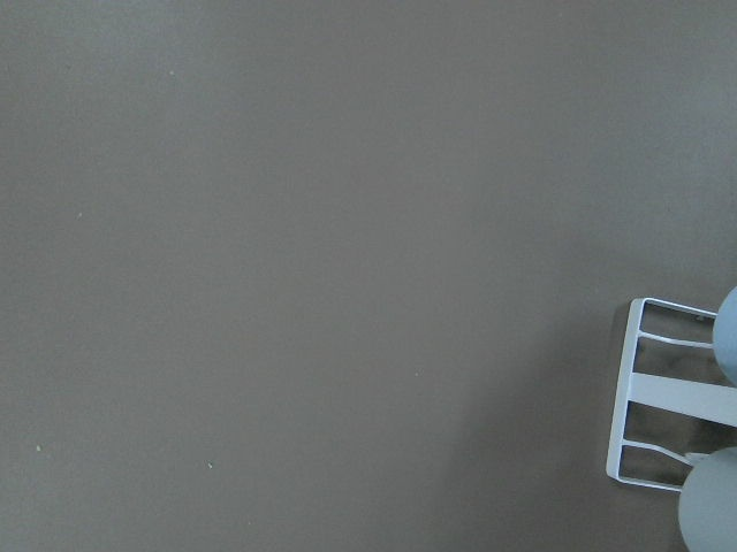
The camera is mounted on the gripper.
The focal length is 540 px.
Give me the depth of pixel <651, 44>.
42.9 centimetres

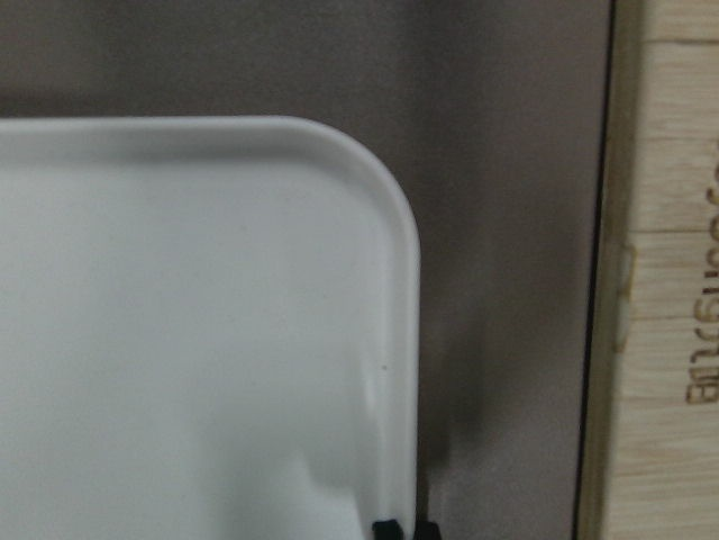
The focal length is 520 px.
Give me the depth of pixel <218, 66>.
13.0 centimetres

